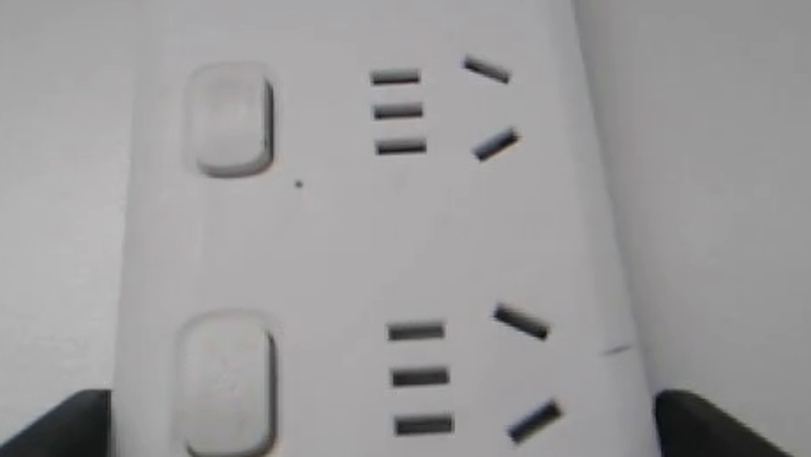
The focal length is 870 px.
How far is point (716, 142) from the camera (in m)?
0.16
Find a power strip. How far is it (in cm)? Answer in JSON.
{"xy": [386, 450], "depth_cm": 10.5}
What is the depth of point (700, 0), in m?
0.17
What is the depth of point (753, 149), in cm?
16.0
